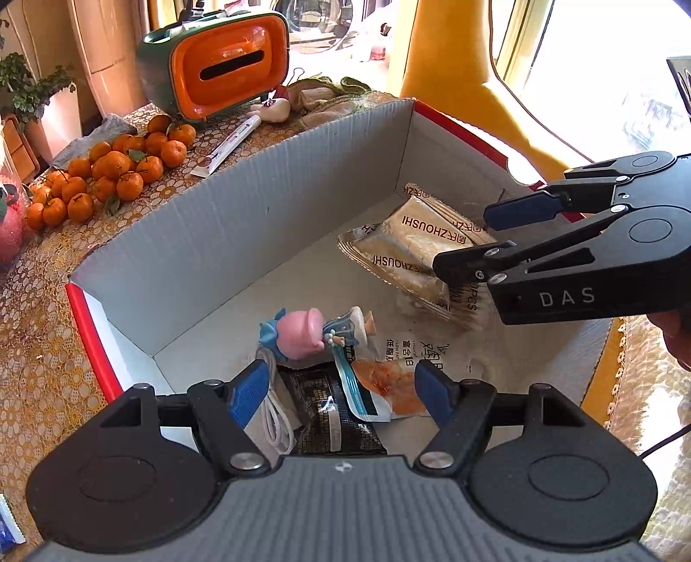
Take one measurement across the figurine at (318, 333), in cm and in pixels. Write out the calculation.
Physical size ≈ 7.8 cm
Endpoints: (259, 335), (376, 332)
Apparent size = √((376 - 259)² + (335 - 332)²) = 117 px
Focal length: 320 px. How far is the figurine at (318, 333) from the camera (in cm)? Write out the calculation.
Distance = focal length × physical size / apparent size = 320 × 7.8 / 117 = 21.3 cm
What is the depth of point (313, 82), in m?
0.368
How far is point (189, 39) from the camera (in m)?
0.263
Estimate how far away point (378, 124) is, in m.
0.227
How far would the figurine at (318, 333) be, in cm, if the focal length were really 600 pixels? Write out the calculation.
Distance = focal length × physical size / apparent size = 600 × 7.8 / 117 = 40.0 cm
